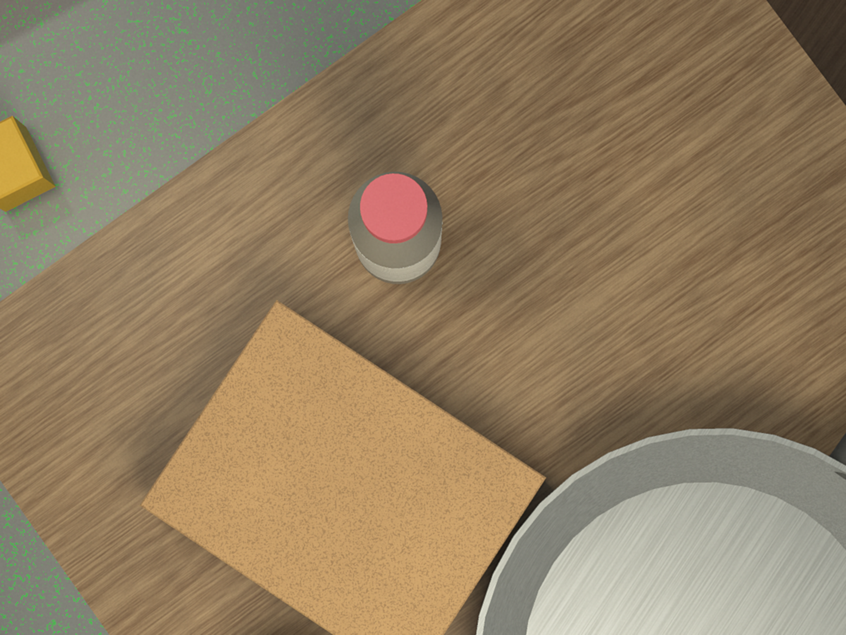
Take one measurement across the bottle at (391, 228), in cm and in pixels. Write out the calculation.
Actual span: about 4.3 cm
Edges: (352, 241), (441, 214)
Span in pixels = sqrt((441 - 352)^2 + (241 - 214)^2) = 93 px
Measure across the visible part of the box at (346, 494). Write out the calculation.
Actual span: about 15.9 cm
Edges: (208, 403), (477, 581)
Span in pixels = sqrt((477 - 208)^2 + (581 - 403)^2) = 323 px
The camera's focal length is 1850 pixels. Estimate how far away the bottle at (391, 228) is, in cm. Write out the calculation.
Depth = focal length * actual span / span in pixels = 1850 * 4.3 / 93 = 85.5 cm
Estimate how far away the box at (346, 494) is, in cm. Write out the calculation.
Depth = focal length * actual span / span in pixels = 1850 * 15.9 / 323 = 91.1 cm
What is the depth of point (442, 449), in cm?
91.2
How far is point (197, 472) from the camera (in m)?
0.91
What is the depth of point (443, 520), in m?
0.91
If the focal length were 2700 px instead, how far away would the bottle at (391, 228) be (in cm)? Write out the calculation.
Depth = focal length * actual span / span in pixels = 2700 * 4.3 / 93 = 124.8 cm
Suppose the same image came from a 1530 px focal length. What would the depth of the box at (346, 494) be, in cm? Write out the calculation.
Depth = focal length * actual span / span in pixels = 1530 * 15.9 / 323 = 75.3 cm
